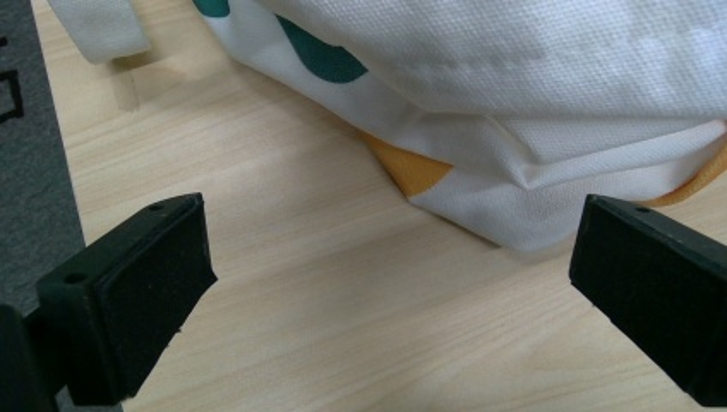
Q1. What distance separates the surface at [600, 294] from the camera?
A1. 8.5 centimetres

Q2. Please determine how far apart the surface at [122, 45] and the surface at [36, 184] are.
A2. 94.1 centimetres

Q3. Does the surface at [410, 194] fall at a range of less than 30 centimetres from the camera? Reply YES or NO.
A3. YES

